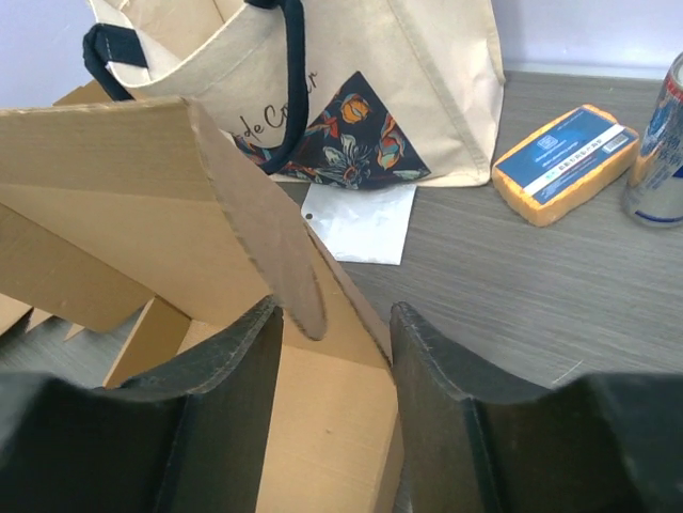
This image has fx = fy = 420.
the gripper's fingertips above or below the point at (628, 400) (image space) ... above
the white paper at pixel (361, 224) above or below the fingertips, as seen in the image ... above
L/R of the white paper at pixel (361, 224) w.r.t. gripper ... right
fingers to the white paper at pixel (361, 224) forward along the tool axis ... 22.1 centimetres
